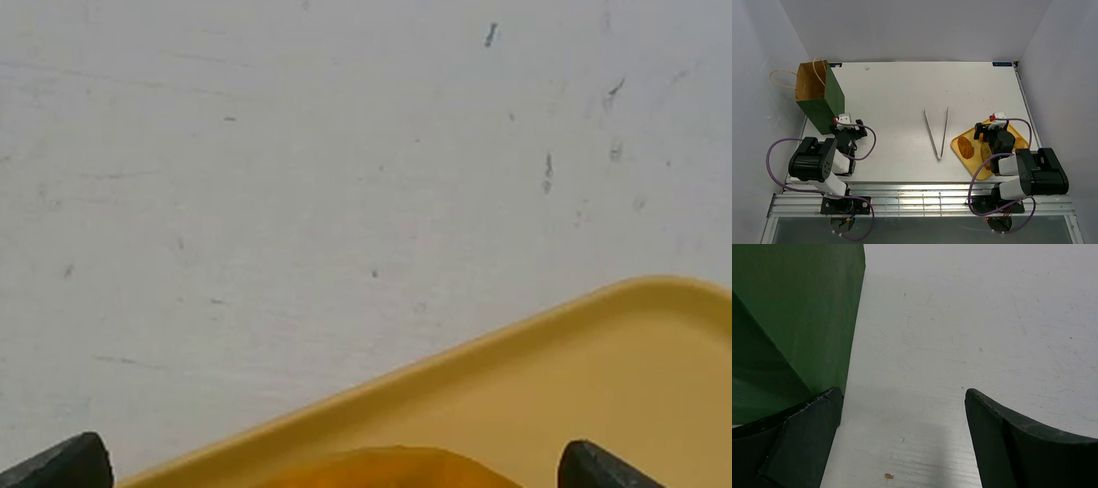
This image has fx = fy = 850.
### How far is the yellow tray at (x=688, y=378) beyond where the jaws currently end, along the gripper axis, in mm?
55 millimeters

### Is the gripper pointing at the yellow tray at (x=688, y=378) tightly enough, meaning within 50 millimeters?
no

